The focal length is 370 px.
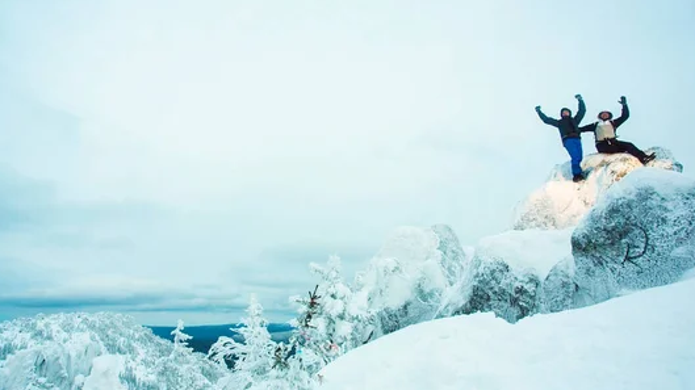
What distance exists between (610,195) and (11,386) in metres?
59.2

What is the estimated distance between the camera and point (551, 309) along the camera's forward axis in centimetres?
1356

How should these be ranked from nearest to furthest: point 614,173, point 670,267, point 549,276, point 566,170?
1. point 670,267
2. point 549,276
3. point 614,173
4. point 566,170

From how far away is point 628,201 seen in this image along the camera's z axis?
478 inches

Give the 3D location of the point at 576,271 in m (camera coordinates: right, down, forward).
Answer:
(7.94, 2.66, 13.13)

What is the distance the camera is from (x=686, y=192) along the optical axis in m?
11.6

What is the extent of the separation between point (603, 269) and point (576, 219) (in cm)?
634

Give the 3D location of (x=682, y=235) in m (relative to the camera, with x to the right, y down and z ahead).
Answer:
(9.79, 1.20, 11.11)

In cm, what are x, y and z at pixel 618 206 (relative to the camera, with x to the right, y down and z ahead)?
(876, 39, 1229)

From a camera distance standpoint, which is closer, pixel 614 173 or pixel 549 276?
pixel 549 276

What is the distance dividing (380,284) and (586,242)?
996 cm

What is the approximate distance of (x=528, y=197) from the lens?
2012cm

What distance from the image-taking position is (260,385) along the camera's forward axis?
859 centimetres

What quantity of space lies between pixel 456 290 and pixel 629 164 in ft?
31.4

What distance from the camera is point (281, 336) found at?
953 centimetres

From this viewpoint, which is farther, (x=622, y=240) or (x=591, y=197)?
(x=591, y=197)

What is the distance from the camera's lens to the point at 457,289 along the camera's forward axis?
1674 cm

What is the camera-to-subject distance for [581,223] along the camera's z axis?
13295mm

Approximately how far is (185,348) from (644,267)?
67.3 ft

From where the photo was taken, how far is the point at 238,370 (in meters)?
9.40

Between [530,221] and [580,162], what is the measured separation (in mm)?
3704

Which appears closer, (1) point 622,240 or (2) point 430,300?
(1) point 622,240

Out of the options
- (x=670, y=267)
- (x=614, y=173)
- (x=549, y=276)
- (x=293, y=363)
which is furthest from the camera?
(x=614, y=173)
